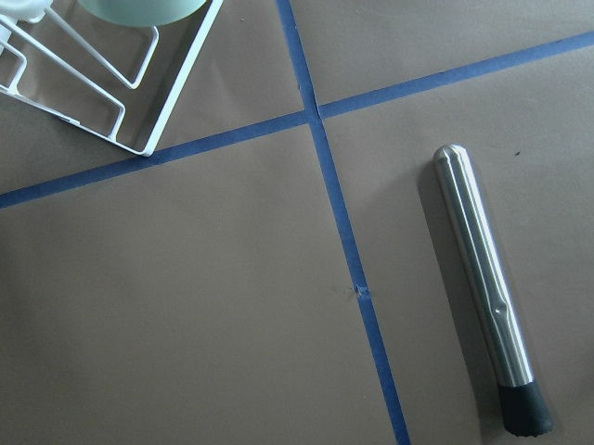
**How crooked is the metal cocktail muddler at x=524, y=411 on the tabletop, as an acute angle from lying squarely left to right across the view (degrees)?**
73 deg

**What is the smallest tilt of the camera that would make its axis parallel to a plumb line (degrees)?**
1 deg

